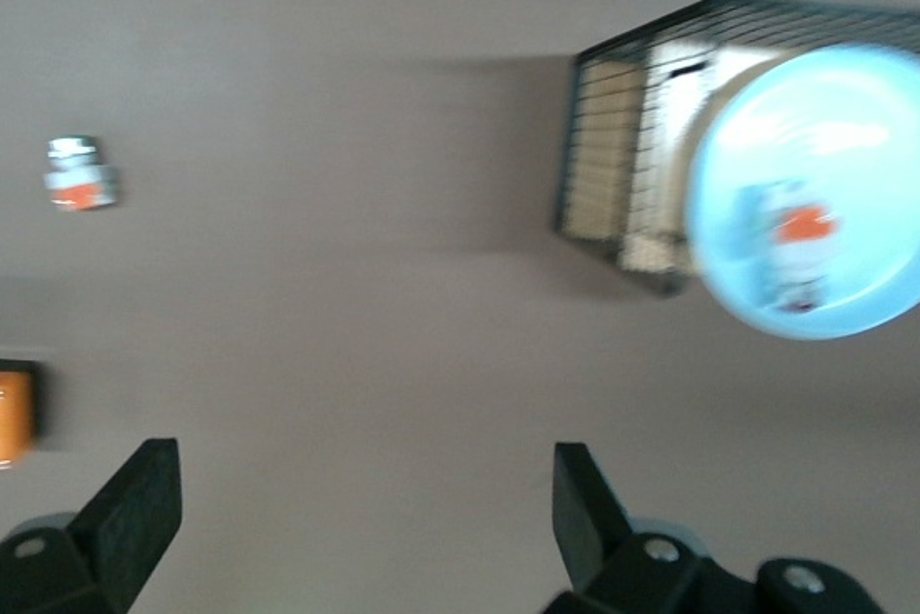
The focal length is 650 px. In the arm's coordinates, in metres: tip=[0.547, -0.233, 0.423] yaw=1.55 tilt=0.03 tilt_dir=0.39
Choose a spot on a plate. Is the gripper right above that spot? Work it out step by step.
Plate: pixel (810, 194)
Where the gripper would land: (389, 246)
Gap right in the picture ~ 0.275 m
Gap up in the picture ~ 0.053 m
Picture right, in the arm's axes = (cos(yaw), sin(yaw)) = (cos(1.55), sin(1.55)) = (0.021, 1.000)
Picture up, in the arm's axes = (-sin(yaw), cos(yaw)) = (-1.000, 0.021)
Move = gap right * picture right + gap up * picture up = 0.275 * (0.021, 1.000) + 0.053 * (-1.000, 0.021) = (-0.047, 0.276) m
Target = tip + move = (0.547, -0.233) + (-0.047, 0.276) = (0.500, 0.043) m
Distance to move = sqrt((-0.047)**2 + 0.276**2) = 0.280 m
Lined up (within 0.02 m)? 0.280 >= 0.02, so no
